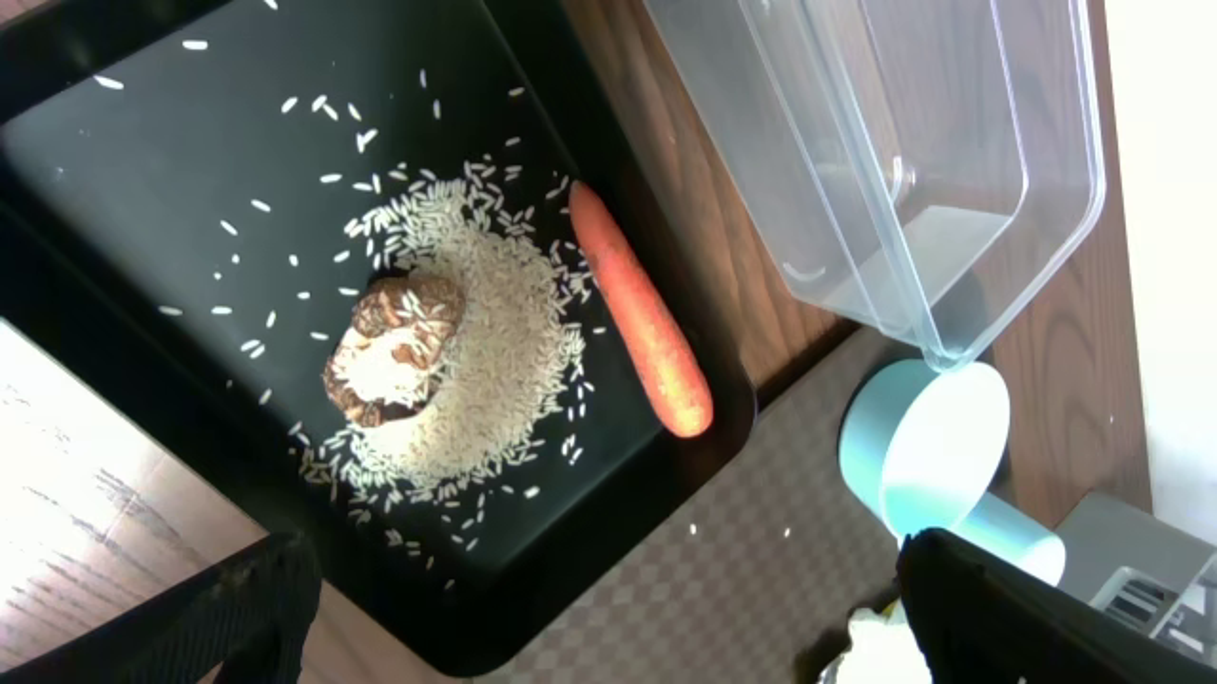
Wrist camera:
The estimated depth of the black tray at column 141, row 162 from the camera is 19.8 centimetres.
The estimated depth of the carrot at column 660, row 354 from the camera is 28.7 centimetres.
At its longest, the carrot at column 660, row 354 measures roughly 13.2 centimetres.
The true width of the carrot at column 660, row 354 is 2.2 centimetres.
